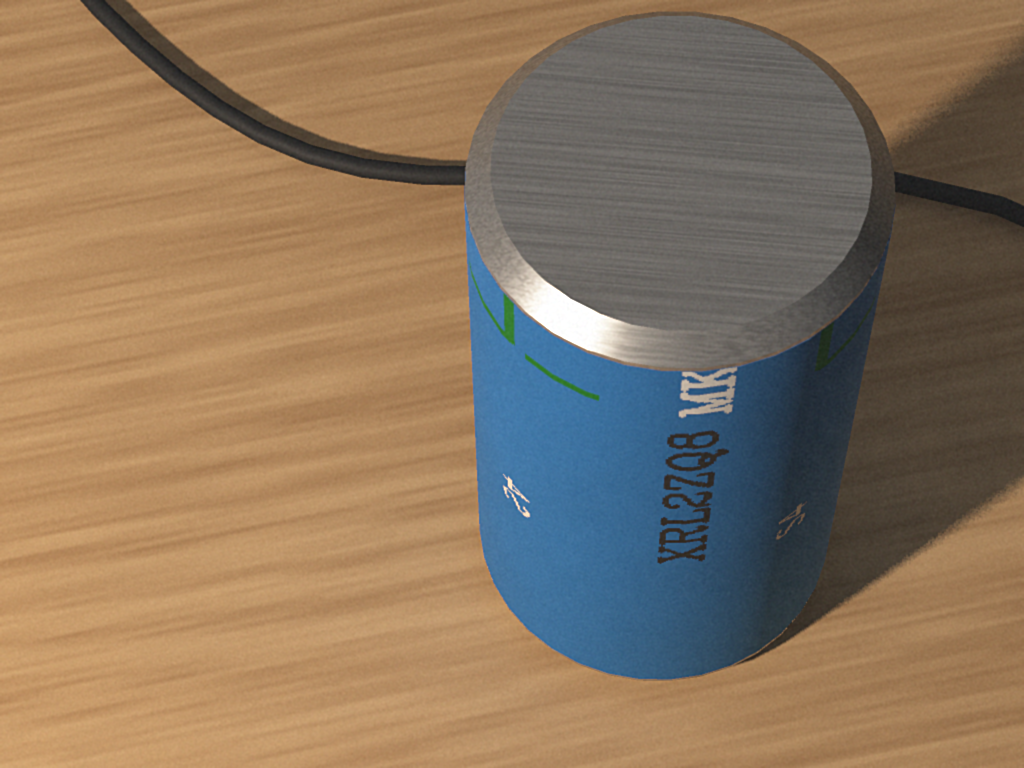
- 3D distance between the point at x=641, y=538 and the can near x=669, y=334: 0.060 meters
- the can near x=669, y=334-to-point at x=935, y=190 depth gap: 0.154 meters
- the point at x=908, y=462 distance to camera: 0.523 meters
